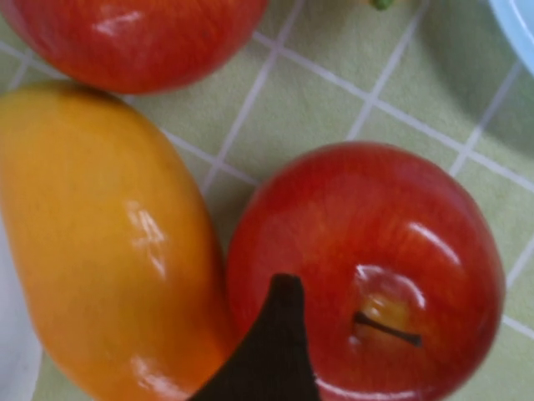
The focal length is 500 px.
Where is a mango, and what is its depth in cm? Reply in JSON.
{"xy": [109, 242], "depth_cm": 14.3}
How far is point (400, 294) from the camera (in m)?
0.12
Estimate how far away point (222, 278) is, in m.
0.16
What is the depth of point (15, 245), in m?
0.15
